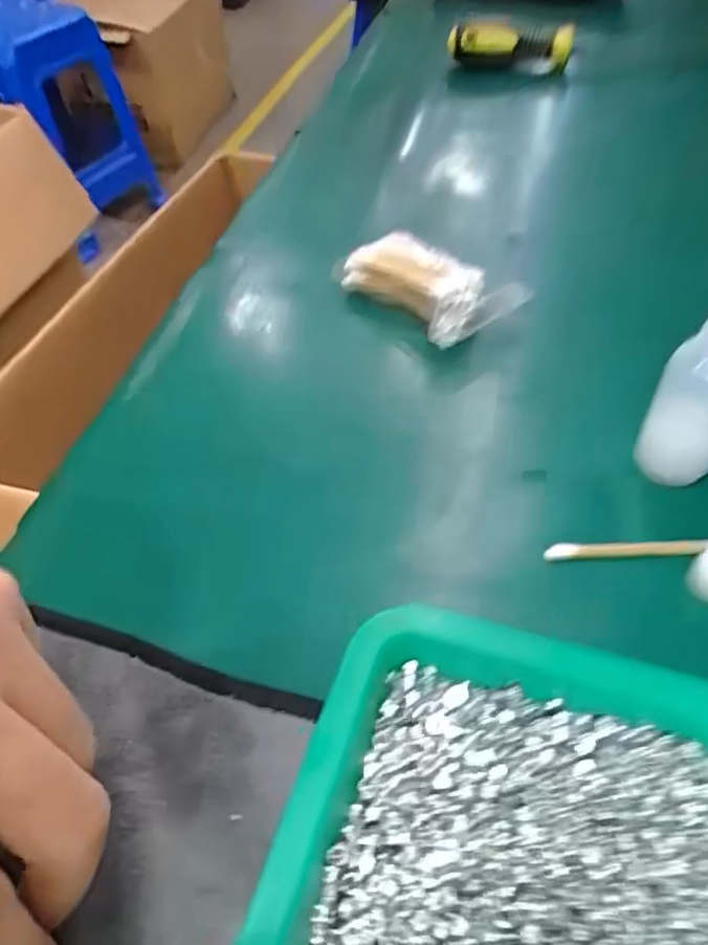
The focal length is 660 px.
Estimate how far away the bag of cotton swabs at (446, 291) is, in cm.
34.0
